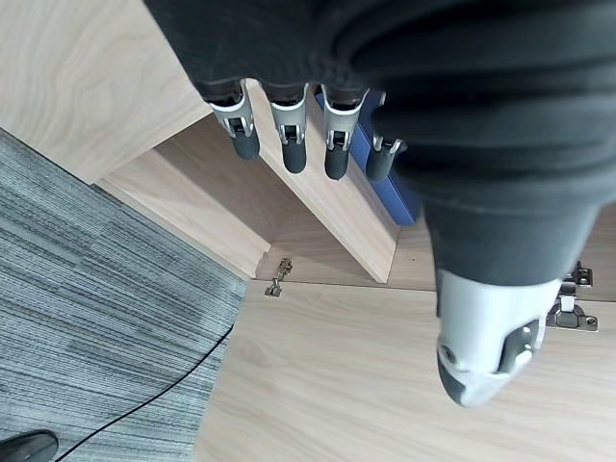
camera proximity the spot at [483, 133] vs the spot at [466, 363]:
the spot at [483, 133]
the spot at [370, 386] camera distance:
20.2 in
deeper of the spot at [350, 442] and the spot at [22, 44]:
the spot at [350, 442]
depth reading for the spot at [243, 96]:
4.9 in
the spot at [203, 386] camera distance:
30.3 in
Euclidean the spot at [203, 386]–the spot at [22, 44]:
28.8 in
